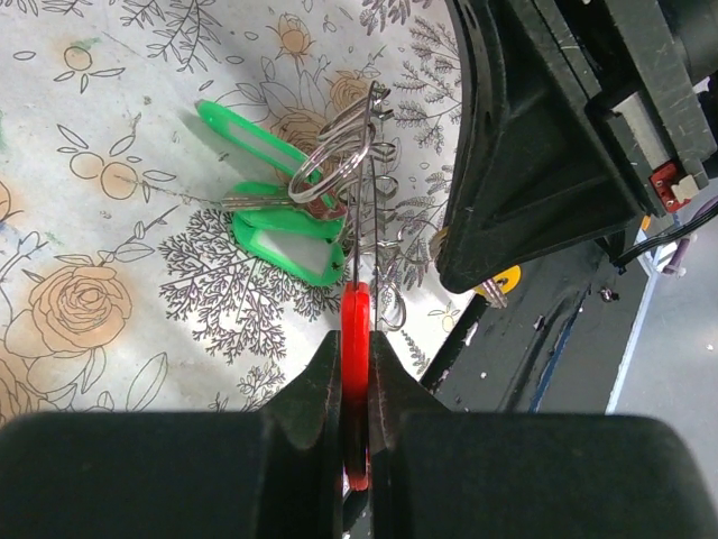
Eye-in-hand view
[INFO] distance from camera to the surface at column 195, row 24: 0.186 m
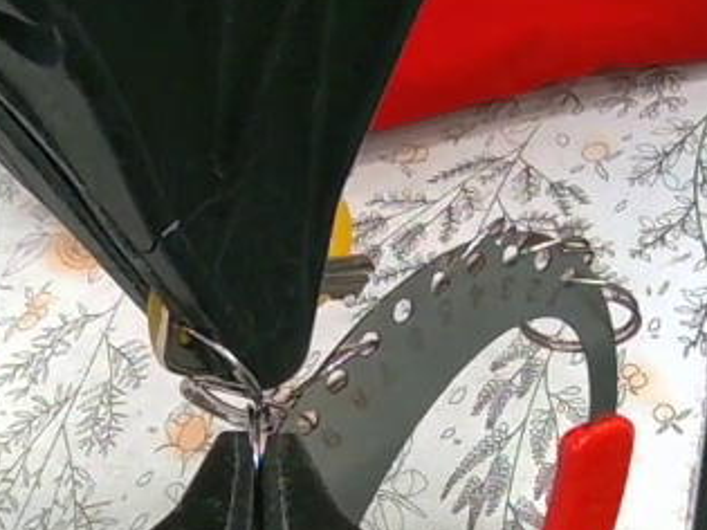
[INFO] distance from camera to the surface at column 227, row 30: 0.115 m
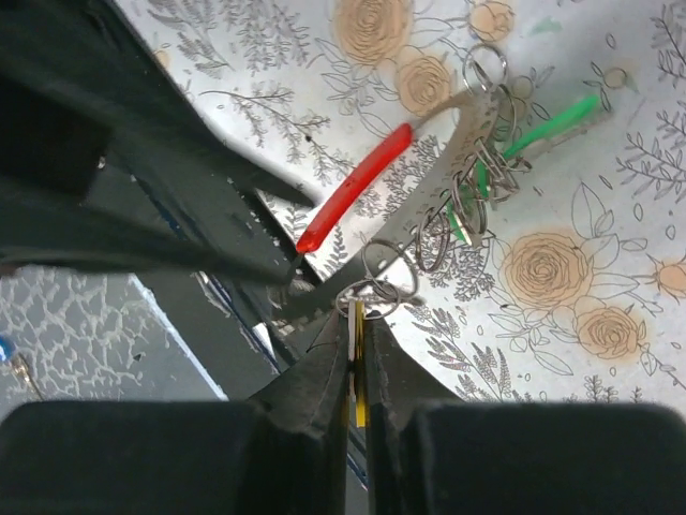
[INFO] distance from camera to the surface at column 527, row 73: 0.200 m
